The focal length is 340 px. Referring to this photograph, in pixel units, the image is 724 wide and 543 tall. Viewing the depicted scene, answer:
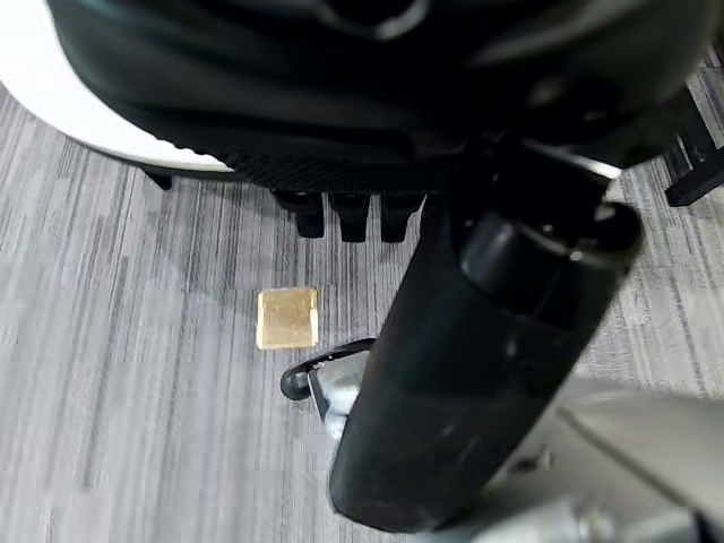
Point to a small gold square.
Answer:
(286, 318)

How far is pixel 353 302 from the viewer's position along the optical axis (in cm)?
68.0

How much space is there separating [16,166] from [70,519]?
2.646ft

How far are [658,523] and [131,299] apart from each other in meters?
0.846

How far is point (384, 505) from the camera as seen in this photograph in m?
0.088

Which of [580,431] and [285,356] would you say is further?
[285,356]

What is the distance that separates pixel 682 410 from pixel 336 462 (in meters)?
0.099

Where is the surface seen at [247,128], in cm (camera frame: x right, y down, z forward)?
(-1.9, -2.3, 5.1)

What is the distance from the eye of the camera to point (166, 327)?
0.682 m

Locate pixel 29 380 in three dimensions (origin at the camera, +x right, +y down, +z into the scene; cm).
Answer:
(-67.7, 18.7, 66.4)

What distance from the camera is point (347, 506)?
0.104 meters

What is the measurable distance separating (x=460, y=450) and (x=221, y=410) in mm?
670

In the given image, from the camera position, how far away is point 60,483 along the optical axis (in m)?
0.607

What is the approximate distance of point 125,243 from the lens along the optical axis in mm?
745

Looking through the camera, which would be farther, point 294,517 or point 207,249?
point 207,249

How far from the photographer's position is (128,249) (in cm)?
73.9

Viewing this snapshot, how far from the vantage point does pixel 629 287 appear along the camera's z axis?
67.8 centimetres

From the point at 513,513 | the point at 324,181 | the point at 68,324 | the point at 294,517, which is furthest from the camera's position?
the point at 68,324
